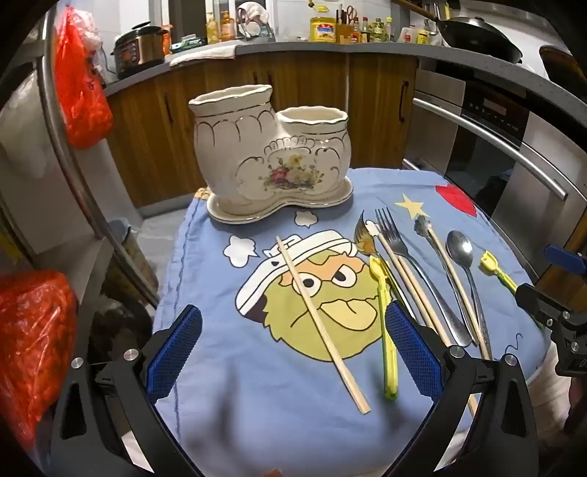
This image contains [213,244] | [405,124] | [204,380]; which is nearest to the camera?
[204,380]

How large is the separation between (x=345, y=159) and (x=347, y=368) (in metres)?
0.21

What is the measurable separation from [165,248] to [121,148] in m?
0.57

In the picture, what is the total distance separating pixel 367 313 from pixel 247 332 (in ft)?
0.34

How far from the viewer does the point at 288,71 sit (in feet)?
2.63

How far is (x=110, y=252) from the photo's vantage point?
350mm

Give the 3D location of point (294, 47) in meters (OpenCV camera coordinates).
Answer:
(0.000, -0.834, 0.702)

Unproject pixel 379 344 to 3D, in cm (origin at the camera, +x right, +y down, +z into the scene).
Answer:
(7.0, 8.4, 16.2)

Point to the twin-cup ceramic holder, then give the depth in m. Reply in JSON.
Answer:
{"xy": [272, 154], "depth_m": 0.209}

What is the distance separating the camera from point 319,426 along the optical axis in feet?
0.39

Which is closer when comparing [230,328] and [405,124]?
[230,328]

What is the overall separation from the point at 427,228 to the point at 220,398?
0.951ft

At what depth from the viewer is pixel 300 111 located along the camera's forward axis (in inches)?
9.68

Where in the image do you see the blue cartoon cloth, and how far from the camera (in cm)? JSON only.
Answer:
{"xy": [257, 411], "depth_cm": 12.7}

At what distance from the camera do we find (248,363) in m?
0.15

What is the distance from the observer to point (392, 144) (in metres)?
0.73

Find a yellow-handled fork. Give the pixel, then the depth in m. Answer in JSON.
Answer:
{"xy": [389, 354], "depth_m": 0.150}

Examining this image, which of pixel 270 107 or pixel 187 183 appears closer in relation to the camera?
pixel 270 107

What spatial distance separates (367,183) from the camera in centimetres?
31.7

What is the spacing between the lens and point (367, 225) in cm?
26.5

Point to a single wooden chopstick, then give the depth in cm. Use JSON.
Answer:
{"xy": [324, 334], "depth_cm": 17.1}
